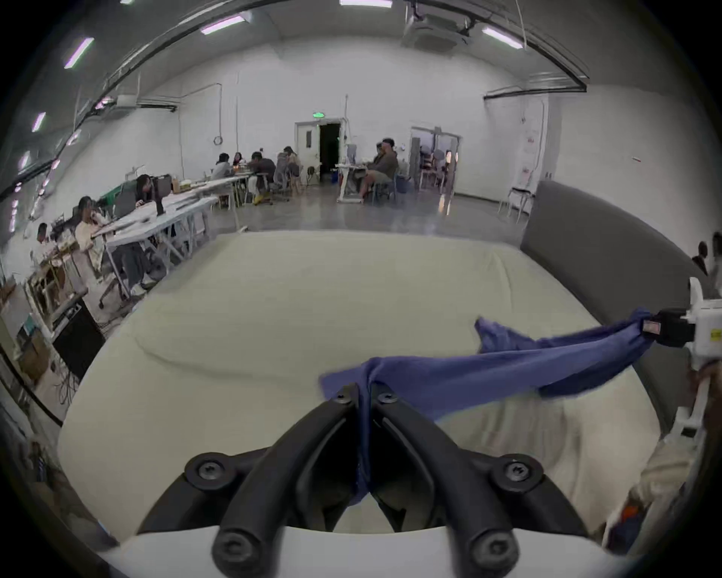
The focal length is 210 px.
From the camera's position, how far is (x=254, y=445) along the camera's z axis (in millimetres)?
287

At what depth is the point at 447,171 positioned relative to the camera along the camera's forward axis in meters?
6.128

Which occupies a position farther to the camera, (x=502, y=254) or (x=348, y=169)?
(x=348, y=169)

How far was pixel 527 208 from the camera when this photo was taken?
18.247 feet

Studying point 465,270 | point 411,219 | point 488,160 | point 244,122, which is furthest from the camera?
point 488,160

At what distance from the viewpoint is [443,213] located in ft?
12.907

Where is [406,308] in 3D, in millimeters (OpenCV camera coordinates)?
(135, 56, 636)

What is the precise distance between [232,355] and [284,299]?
24.6 cm

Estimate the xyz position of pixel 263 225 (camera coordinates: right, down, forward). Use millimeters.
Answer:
(-1402, -908, 2776)

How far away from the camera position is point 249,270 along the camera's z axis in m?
0.782

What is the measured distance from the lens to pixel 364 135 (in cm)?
533.9

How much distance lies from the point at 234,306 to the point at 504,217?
5984 millimetres

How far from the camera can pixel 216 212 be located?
380.5 cm

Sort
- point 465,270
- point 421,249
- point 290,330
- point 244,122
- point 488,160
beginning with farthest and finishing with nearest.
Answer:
1. point 488,160
2. point 244,122
3. point 421,249
4. point 465,270
5. point 290,330

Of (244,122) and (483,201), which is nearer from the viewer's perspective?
(244,122)

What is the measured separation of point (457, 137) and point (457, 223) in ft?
14.486

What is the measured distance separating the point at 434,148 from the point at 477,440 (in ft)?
24.659

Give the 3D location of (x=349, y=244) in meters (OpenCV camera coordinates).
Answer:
(-0.060, -0.222, 1.027)

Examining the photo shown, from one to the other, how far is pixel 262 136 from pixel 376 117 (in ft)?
11.541

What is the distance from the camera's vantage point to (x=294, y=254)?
917mm

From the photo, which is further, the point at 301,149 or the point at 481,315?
the point at 301,149

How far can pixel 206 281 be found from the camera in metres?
0.704

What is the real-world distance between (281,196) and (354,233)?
3.844 meters
